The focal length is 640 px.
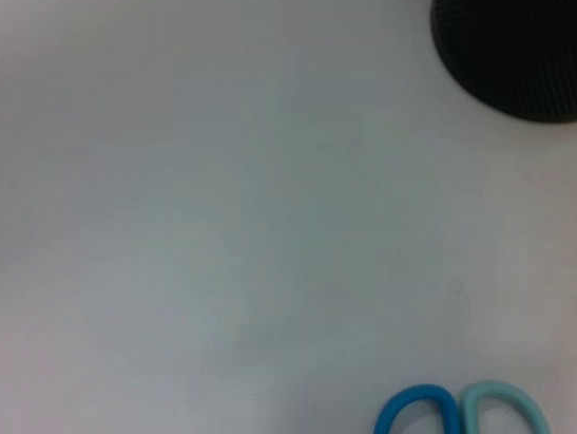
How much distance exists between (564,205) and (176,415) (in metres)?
0.142

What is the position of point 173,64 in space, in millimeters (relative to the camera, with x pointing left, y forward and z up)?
(40, 227, 53)

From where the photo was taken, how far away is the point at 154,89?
224 millimetres

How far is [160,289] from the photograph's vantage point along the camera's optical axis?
0.204 metres

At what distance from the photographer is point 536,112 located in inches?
8.51

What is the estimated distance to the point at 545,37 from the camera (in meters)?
0.191

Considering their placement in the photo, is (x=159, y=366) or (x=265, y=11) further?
(x=265, y=11)

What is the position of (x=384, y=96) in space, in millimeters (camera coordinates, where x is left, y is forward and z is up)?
(-34, 223, 42)

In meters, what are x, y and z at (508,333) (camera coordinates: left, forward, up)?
(-0.069, 0.199, -0.037)

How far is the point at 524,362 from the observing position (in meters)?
0.196

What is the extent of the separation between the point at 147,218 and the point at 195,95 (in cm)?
4.6

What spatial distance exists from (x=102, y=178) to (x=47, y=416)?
0.075m

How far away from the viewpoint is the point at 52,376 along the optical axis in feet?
0.643

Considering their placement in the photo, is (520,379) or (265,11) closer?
(520,379)

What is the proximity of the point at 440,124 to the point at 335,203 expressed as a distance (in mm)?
47

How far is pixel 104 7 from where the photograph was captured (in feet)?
0.765

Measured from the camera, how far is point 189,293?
203mm

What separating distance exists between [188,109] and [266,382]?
0.096m

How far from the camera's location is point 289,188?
213mm

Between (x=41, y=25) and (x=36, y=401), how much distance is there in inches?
5.03
